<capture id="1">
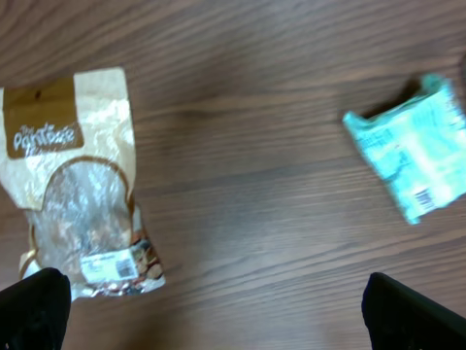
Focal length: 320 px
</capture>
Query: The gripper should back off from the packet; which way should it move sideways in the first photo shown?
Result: right
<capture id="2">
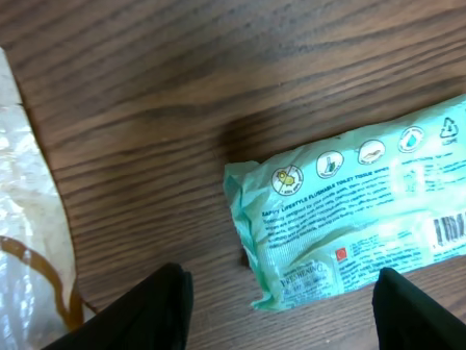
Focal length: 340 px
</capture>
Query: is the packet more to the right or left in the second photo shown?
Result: right
